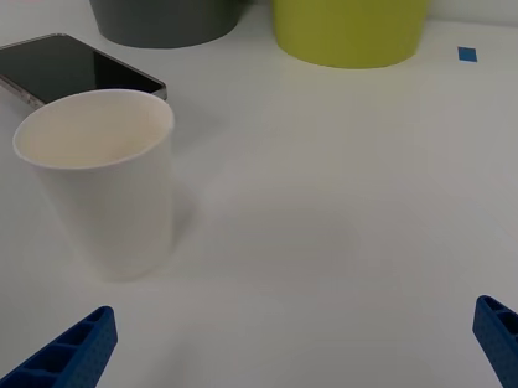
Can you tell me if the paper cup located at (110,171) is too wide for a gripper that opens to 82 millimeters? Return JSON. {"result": false}
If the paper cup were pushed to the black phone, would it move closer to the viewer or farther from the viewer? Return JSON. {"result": "farther"}
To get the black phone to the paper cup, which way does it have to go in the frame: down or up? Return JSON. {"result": "down"}
